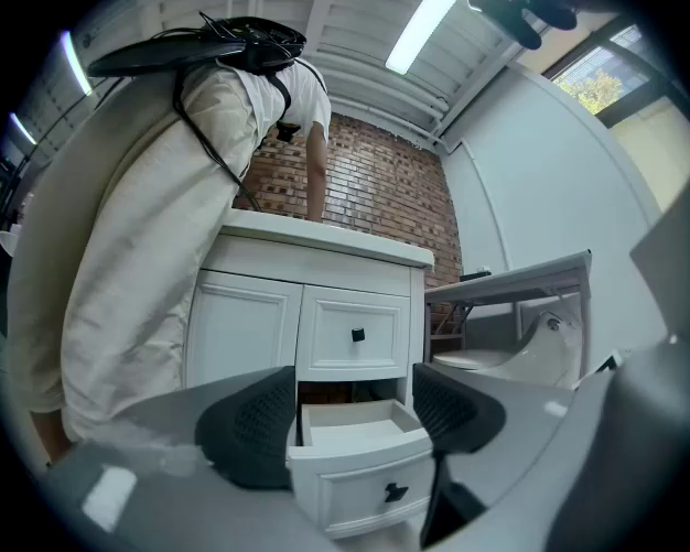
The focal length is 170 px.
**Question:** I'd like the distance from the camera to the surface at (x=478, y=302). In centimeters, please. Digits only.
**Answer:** 78

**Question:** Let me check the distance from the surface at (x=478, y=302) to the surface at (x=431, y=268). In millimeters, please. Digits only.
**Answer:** 610

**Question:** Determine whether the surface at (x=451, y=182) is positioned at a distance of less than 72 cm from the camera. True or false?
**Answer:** false

